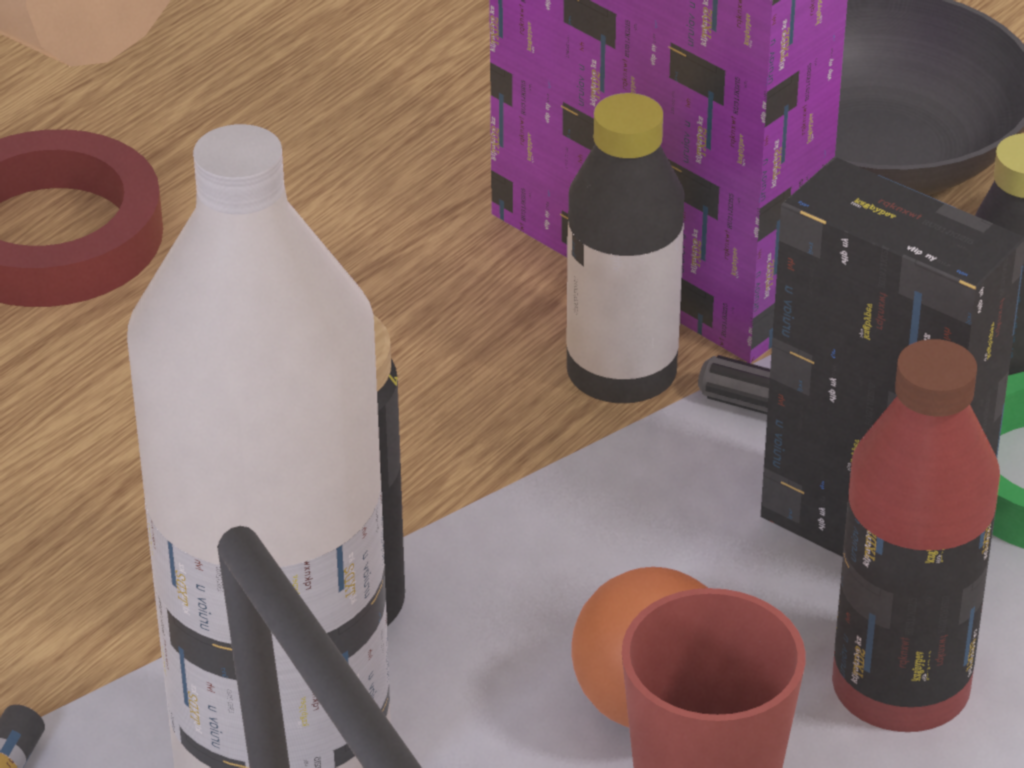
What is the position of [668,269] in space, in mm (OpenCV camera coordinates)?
(70, -51, 1397)

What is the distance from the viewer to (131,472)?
1.405 metres

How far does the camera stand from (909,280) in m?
1.245

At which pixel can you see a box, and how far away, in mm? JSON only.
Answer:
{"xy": [856, 321], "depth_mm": 1276}

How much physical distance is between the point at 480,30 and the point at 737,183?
1.002 ft

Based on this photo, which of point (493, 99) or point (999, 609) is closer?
point (999, 609)

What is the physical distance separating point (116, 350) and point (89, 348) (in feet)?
0.042

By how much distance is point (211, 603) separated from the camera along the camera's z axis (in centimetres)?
115.3

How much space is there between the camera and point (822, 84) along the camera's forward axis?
54.72 inches

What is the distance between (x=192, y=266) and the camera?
1.081 metres

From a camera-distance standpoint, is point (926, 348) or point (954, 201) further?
point (954, 201)

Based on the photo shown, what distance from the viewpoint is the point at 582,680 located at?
126.3 cm

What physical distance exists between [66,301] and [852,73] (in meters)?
0.423

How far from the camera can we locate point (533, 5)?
1441mm

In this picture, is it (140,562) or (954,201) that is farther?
(954,201)

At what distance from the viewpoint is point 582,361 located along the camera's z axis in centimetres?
143.3

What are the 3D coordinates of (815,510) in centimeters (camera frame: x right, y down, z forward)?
(13.1, 5.5, 135.5)

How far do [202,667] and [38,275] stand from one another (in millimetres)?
355
